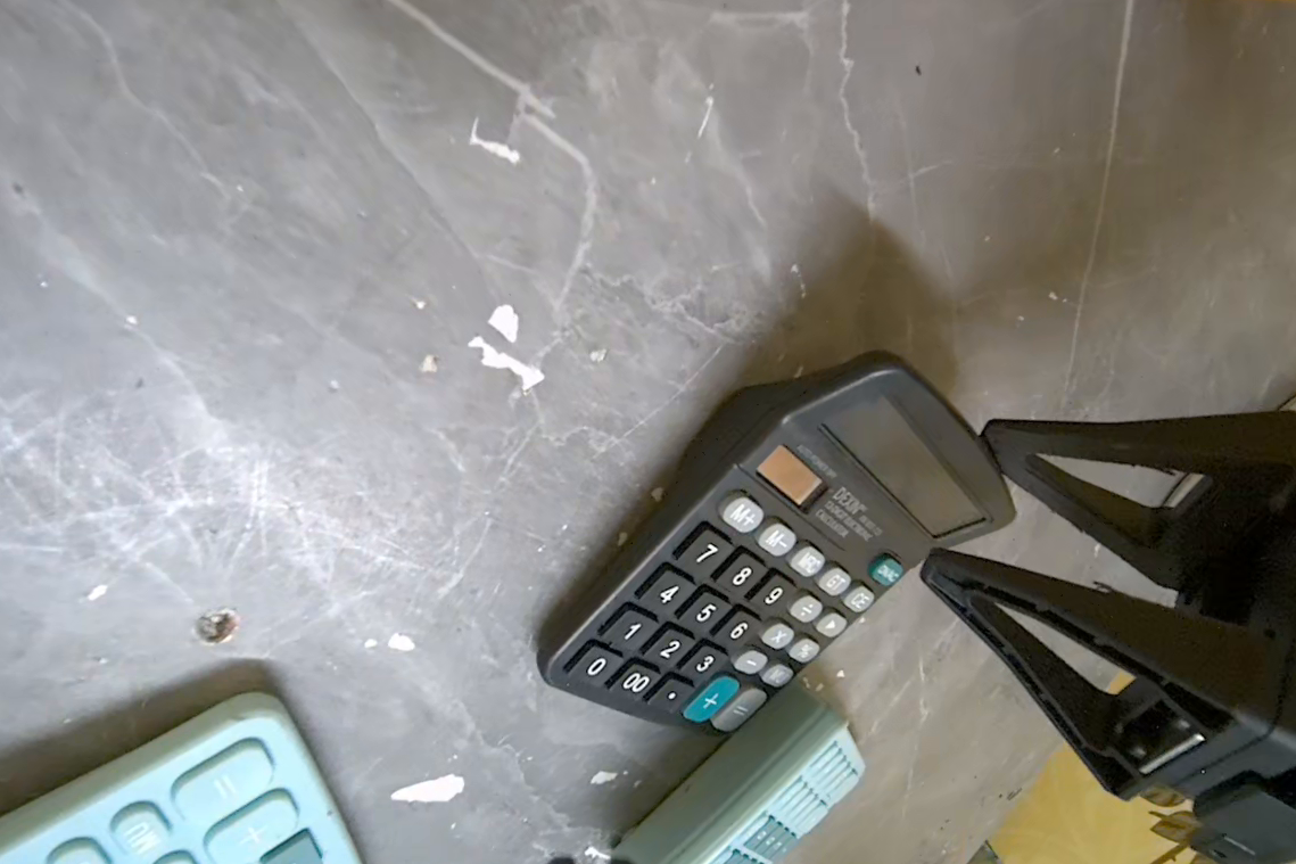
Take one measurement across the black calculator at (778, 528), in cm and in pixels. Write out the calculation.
Actual size: about 14.8 cm
Edge pixels: (567, 689), (945, 402)
Apparent size = sqrt((945 - 567)^2 + (689 - 402)^2) = 475 px
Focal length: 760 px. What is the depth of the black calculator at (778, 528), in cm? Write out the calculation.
Distance from the camera = focal length * actual size / apparent size = 760 * 14.8 / 475 = 23.7 cm
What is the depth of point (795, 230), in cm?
22.4
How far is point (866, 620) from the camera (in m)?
0.35
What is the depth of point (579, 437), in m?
0.22
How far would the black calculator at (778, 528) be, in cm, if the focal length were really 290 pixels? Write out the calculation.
Distance from the camera = focal length * actual size / apparent size = 290 * 14.8 / 475 = 9.0 cm
